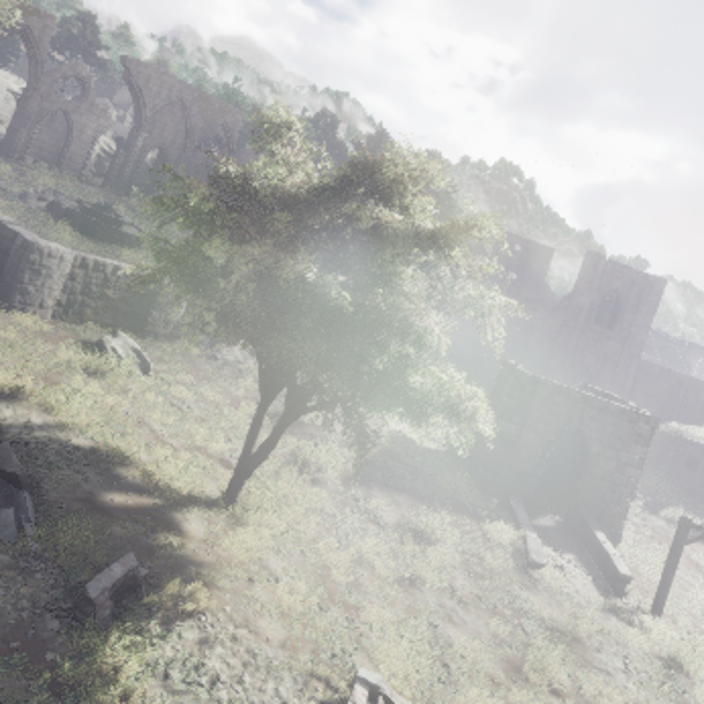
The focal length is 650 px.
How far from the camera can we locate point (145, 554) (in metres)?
14.2

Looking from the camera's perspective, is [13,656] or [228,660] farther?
[228,660]

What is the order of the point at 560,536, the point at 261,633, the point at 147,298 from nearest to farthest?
the point at 261,633 → the point at 560,536 → the point at 147,298

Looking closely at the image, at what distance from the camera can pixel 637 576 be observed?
81.1ft

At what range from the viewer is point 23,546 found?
1339 cm

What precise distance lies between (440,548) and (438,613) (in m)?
2.40

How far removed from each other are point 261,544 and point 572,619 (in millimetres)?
8297

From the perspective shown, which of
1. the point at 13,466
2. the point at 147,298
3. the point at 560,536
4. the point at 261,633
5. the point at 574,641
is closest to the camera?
the point at 261,633

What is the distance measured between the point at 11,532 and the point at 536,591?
1277cm

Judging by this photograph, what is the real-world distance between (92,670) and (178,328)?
1764 cm

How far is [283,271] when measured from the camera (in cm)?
1285

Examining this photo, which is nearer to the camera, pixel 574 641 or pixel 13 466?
pixel 13 466

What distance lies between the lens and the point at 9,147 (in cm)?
4466

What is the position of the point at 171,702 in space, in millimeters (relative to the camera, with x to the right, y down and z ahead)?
(-2549, 5192, 11340)

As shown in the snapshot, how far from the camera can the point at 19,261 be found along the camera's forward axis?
76.2 ft

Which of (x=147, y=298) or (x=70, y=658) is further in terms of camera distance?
(x=147, y=298)

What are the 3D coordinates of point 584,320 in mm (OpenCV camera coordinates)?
(16729, -2243, 44485)

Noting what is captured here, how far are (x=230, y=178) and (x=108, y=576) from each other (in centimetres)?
810

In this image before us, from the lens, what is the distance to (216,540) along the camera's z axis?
15592 mm

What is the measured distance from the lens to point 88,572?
42.8 ft

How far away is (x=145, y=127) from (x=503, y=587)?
44.6 meters

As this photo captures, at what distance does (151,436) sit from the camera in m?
19.5

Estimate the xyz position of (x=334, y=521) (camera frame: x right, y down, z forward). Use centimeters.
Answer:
(-28, 450, 1891)
